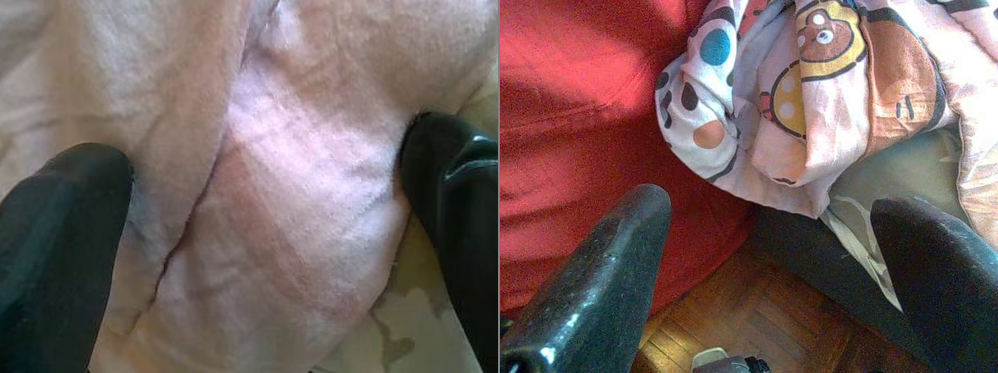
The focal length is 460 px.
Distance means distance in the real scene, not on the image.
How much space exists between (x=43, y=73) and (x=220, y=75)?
0.132 feet

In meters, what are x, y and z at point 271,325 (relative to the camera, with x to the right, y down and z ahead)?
(0.005, 0.031, 0.099)

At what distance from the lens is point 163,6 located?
88 mm

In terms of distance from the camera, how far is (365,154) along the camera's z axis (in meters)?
0.092

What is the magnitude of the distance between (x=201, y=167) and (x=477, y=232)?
52 mm

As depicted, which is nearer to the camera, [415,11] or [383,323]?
[415,11]

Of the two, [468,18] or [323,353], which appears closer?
[468,18]

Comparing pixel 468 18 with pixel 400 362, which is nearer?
pixel 468 18

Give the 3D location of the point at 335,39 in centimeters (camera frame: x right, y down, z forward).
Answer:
(1.7, -2.9, 8.8)

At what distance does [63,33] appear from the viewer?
0.306 ft

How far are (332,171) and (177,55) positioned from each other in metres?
0.038

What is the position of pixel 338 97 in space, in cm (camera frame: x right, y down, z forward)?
(1.8, -1.8, 9.0)

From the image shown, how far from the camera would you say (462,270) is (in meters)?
0.076

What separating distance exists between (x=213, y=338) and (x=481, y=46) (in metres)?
0.084

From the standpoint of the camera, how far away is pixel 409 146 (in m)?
0.091

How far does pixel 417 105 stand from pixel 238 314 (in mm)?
59

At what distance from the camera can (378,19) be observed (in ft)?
0.281

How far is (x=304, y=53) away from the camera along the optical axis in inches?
3.53

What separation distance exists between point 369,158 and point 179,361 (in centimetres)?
6.8

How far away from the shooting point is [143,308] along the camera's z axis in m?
0.110

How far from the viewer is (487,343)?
70 mm
